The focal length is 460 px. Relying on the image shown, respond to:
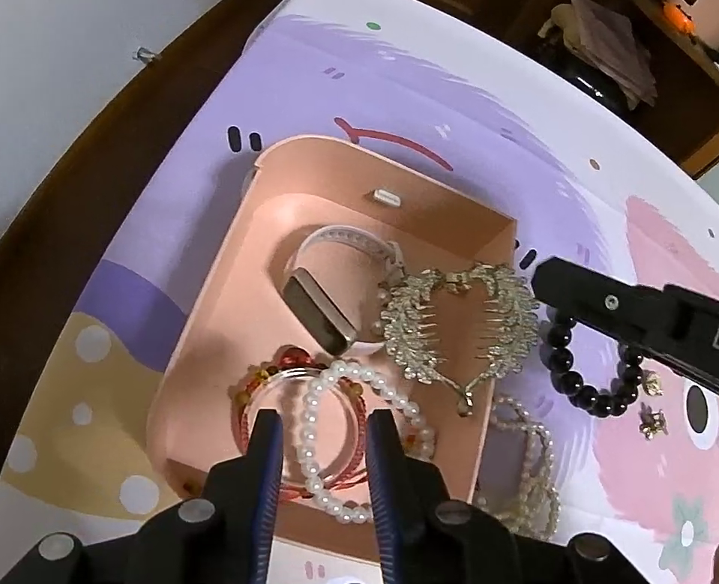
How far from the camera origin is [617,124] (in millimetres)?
423

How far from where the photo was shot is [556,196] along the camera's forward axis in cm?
33.0

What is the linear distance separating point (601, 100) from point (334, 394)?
1162 millimetres

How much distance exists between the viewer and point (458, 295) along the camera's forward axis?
21.5 centimetres

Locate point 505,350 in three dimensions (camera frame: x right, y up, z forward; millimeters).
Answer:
(65, -25, 196)

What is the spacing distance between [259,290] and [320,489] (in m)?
0.098

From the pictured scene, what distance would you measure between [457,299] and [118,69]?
1.019 m

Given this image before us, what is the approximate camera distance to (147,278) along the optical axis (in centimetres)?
20.8

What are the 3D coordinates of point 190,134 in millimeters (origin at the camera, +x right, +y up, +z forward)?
(-98, 94, 248)

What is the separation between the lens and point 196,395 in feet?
0.628

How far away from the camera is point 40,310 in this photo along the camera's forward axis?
0.748 m

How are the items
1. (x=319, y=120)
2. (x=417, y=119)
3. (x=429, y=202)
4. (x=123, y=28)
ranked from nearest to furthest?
(x=429, y=202) < (x=319, y=120) < (x=417, y=119) < (x=123, y=28)

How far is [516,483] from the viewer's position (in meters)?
0.227

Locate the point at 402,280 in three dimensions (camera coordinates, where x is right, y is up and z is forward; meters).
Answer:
(0.021, 0.006, 0.221)

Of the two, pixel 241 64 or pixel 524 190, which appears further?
pixel 524 190

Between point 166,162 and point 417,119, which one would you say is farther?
point 417,119

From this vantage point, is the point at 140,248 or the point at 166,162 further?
the point at 166,162

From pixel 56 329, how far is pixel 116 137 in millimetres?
478

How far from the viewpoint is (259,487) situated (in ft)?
0.280

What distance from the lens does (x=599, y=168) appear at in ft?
1.219

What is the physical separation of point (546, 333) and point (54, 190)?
98.7 centimetres

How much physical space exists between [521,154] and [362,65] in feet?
0.456

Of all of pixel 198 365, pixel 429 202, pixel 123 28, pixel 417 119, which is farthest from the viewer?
pixel 123 28
